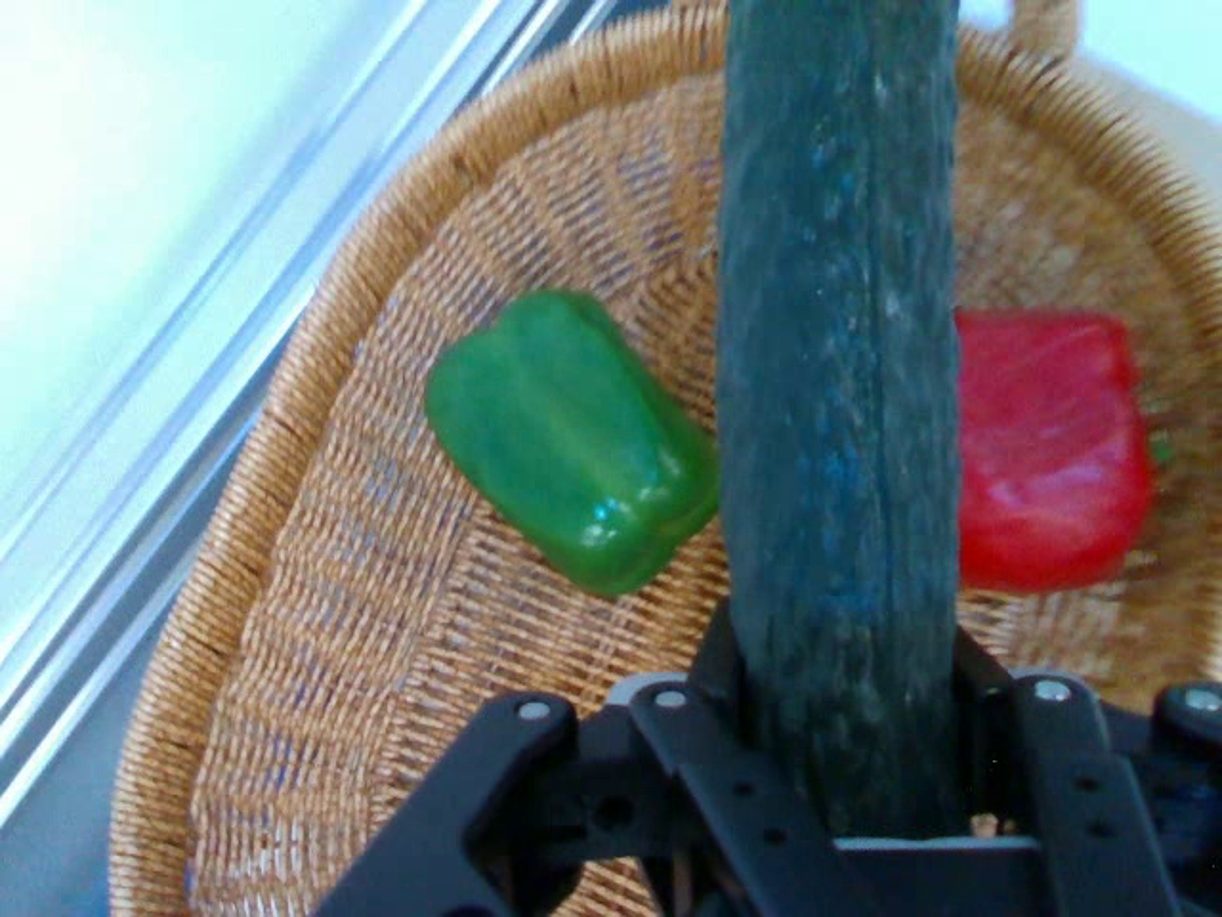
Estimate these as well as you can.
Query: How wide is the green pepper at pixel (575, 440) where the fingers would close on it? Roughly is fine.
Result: 2 in
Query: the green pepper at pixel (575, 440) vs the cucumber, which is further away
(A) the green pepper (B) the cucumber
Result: (A) the green pepper
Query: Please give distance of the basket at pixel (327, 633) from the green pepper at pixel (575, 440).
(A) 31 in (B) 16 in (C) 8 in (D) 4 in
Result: (D) 4 in
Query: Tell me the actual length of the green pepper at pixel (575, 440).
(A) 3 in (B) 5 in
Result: (A) 3 in
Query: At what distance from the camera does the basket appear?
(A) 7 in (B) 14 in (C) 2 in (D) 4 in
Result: (B) 14 in
